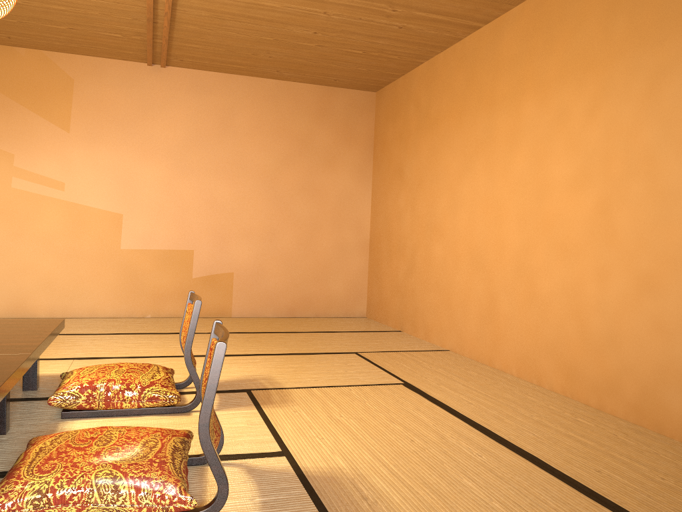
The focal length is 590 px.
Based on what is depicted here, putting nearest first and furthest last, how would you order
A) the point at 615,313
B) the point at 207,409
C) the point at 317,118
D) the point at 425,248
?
the point at 207,409, the point at 615,313, the point at 425,248, the point at 317,118

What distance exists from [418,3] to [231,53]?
6.53 feet

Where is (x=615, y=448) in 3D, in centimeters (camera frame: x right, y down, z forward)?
(121, 79, 259)

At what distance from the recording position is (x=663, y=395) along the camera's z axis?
9.23ft

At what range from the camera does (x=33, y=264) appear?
557 cm

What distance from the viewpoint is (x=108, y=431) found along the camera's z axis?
6.74ft

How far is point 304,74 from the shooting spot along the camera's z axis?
5.93 meters

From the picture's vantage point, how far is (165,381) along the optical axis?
288cm

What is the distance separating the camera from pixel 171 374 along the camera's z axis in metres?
3.12

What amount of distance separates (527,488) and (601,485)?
0.97 ft

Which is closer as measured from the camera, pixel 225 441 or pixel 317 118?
pixel 225 441

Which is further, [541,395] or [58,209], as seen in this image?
[58,209]

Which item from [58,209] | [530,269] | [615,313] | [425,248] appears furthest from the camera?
[58,209]

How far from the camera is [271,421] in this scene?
2.76 m

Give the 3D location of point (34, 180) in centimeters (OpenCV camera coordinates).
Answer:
(-287, -82, 553)

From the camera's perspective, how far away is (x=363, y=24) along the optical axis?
4.49 meters

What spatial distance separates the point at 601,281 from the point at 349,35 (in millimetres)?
2810

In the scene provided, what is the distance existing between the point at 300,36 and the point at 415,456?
365cm

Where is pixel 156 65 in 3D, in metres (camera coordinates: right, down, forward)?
(-1.82, -1.99, 5.80)

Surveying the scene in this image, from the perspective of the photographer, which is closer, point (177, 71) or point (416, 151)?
point (416, 151)

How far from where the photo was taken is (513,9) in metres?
4.07

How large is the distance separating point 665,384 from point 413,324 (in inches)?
110

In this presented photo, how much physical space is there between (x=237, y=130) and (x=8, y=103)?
2.09 m
